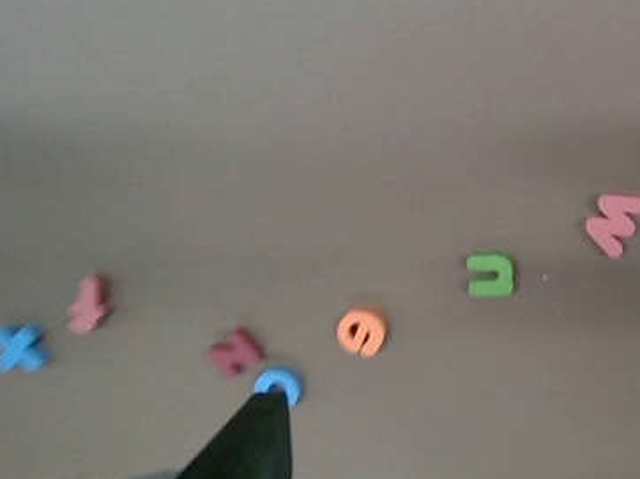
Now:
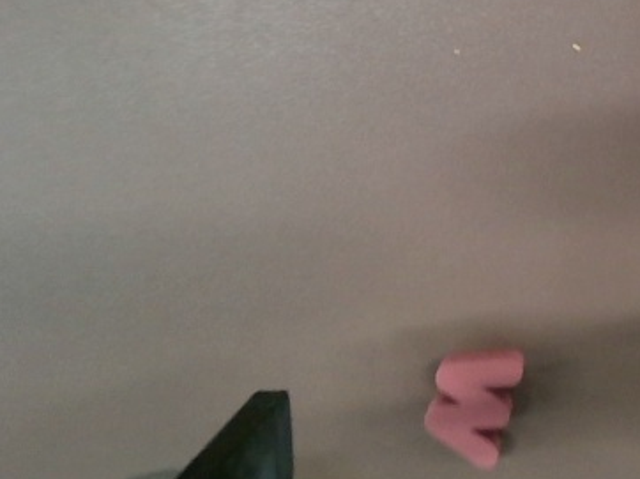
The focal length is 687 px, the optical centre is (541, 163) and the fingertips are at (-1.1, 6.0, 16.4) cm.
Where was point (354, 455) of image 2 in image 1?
[535, 239]
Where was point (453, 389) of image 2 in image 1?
[606, 209]
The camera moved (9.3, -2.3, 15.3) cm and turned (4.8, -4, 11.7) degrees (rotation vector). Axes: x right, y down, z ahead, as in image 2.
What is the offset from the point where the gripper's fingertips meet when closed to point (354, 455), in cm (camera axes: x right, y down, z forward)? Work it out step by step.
In image 1: (535, 239)
Lens distortion: small
Corrected for the turn = (535, 239) rotated by (-4.8, 4, -11.7) degrees = (605, 293)
Shift in x = 605 - 354 = 251 px
Pixels from centre = 605 - 541 = 64 px
Depth = (focal length * move right - pixels from centre * move ahead) / shift = (687 * 9.3 - 64 * 15.3) / 251 = (6389.1 - 979.2) / 251 = 5409.9 / 251 = 21.6 cm
Right of the camera ≈ -6.0 cm
Down from the camera ≈ 9.3 cm
Offset = (right, down, depth) - fingertips = (-6.0, 9.3, 21.6) - (-1.1, 6.0, 16.4) = (-4.9, 3.3, 5.2) cm
Would the fingertips close on that exact spot? no
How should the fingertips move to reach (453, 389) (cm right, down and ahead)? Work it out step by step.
In image 1: (606, 209)
Lens distortion: small
Corrected for the turn = (606, 209) rotated by (-4.8, 4, -11.7) degrees = (669, 248)
Shift in x = 669 - 453 = 216 px
Pixels from centre = 669 - 541 = 128 px
Depth = (focal length * move right - pixels from centre * move ahead) / shift = (687 * 9.3 - 128 * 15.3) / 216 = (6389.1 - 1958.4) / 216 = 4430.7 / 216 = 20.5 cm
Right of the camera = (x - centre x) * depth / focal length = (453 - 541) * 20.5 / 687 = -2.6 cm
Down from the camera = (y - centre y) * depth / focal length = (389 - 163) * 20.5 / 687 = 6.7 cm
Offset = (right, down, depth) - fingertips = (-2.6, 6.7, 20.5) - (-1.1, 6.0, 16.4) = (-1.5, 0.7, 4.1) cm
Would the fingertips close on that exact spot? no
